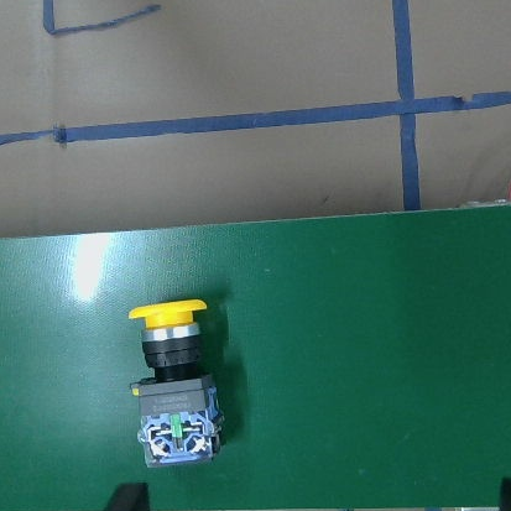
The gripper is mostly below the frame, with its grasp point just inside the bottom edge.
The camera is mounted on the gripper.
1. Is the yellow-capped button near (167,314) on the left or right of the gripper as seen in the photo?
left
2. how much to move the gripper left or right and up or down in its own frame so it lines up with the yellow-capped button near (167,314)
left: 66 mm, up: 31 mm
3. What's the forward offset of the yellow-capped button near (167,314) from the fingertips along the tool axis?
125 mm
